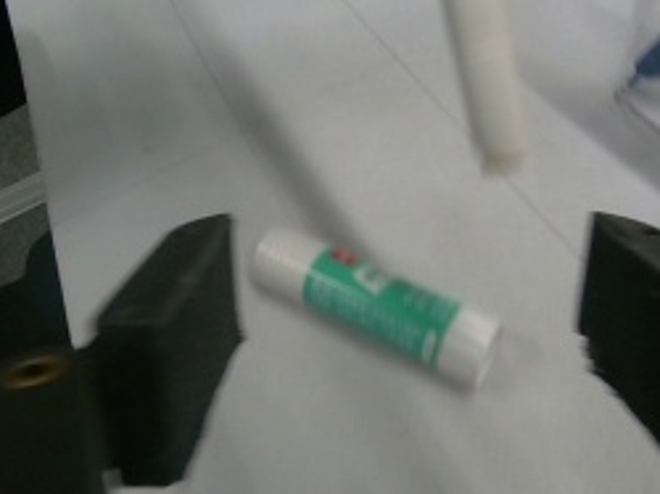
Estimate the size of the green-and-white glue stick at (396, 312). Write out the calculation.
Real span ~ 9.8 cm
Edge pixels: (257, 245), (490, 358)
Span in pixels = sqrt((490 - 257)**2 + (358 - 245)**2) = 259 px
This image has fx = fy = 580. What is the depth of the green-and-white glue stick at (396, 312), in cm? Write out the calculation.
Depth = focal length * real span / span in pixels = 580 * 9.8 / 259 = 21.9 cm
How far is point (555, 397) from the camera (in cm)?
19.8
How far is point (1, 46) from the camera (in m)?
1.086
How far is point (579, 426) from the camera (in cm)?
19.1
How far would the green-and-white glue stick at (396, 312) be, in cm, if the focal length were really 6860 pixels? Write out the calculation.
Depth = focal length * real span / span in pixels = 6860 * 9.8 / 259 = 259.6 cm
